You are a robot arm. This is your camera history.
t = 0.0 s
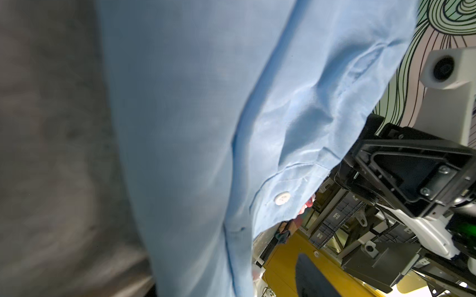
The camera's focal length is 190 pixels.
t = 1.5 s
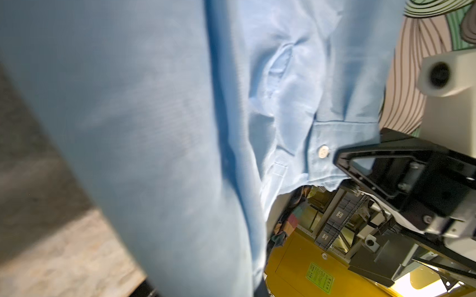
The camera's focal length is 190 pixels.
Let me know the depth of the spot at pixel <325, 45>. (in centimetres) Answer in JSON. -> {"estimate_cm": 13.8}
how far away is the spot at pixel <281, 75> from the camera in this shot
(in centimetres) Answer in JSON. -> {"estimate_cm": 12.1}
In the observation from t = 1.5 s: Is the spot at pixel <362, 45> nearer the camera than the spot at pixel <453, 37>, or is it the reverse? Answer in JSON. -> {"estimate": "spot at pixel <362, 45>"}
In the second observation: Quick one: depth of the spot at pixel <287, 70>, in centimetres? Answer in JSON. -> {"estimate_cm": 12.3}
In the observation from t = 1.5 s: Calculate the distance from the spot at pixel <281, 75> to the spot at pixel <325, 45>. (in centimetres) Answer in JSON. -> {"estimate_cm": 4.7}
